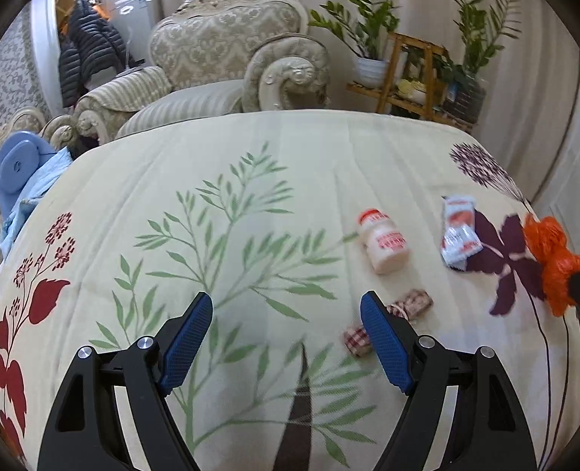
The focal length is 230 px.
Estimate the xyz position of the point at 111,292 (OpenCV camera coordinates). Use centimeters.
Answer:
(-13.1, 4.2, 13.0)

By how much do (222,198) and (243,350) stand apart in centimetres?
12.2

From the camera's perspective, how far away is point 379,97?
78.4 centimetres

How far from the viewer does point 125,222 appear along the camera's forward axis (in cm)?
17.5

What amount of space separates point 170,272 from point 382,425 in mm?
159

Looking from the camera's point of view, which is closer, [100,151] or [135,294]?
[135,294]

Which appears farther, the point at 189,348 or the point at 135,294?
the point at 135,294

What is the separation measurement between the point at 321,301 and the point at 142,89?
146.9 centimetres

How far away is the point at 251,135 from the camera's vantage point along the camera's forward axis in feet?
0.841

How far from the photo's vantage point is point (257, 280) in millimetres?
138

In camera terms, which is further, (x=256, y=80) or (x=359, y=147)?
(x=256, y=80)

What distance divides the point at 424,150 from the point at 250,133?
210 millimetres

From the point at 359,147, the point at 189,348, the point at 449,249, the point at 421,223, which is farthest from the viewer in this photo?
the point at 359,147

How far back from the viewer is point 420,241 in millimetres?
150

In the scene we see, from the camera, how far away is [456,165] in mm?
213

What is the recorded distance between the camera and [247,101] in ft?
2.532

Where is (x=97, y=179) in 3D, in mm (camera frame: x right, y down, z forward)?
(-268, -78, 234)

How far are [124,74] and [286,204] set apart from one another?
1.554 metres

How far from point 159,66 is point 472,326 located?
1.836 metres

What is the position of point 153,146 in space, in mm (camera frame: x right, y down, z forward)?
(-190, -124, 267)

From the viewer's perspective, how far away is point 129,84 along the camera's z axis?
840mm

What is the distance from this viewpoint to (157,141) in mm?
278

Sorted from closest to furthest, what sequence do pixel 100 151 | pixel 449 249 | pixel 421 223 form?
pixel 449 249, pixel 421 223, pixel 100 151
